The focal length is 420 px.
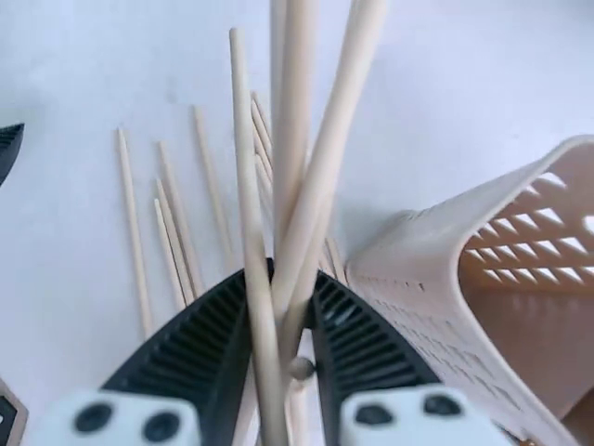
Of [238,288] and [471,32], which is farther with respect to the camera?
[471,32]

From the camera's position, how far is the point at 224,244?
28.8 centimetres

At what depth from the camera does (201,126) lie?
0.301m

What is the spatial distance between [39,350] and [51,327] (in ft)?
0.051

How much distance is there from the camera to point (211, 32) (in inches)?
12.38

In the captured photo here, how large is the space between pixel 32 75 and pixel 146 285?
0.169m

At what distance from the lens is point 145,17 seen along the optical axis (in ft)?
1.022

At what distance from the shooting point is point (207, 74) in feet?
1.012

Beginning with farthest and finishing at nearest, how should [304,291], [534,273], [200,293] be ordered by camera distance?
[200,293]
[534,273]
[304,291]

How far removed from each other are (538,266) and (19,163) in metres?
0.323

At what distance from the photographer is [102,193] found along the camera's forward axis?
287 mm

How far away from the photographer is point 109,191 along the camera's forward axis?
0.287 m

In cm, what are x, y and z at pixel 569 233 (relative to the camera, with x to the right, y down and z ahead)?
(11.9, 0.7, 18.1)

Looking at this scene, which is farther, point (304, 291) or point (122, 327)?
point (122, 327)

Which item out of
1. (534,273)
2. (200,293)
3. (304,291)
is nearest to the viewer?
(304,291)

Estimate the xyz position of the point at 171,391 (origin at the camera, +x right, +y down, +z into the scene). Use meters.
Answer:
(-0.024, 0.035, 0.084)

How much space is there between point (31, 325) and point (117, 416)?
0.239 meters

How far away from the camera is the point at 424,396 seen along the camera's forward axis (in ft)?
0.257

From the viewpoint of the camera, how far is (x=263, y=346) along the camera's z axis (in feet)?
0.367

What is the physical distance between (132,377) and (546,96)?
358mm

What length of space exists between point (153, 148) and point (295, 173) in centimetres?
21.0

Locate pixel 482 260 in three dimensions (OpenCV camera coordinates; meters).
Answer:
(0.116, 0.027, 0.258)

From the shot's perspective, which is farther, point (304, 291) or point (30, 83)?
point (30, 83)
